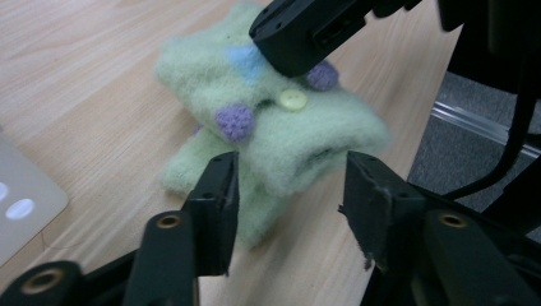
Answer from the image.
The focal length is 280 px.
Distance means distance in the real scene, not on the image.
Can you estimate how far pixel <41, 27> is from pixel <457, 19>? Reply in plain English.
Answer: The direct distance between pixel <457, 19> and pixel <41, 27> works out to 26.6 centimetres.
i need the depth for the cloth at <281, 128>
Reply in plain English.
Answer: The cloth at <281, 128> appears at a camera distance of 11.4 centimetres.
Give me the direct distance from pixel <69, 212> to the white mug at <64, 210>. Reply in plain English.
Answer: I can't find the white mug in this picture.
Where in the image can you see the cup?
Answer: The camera can't see the cup from here.
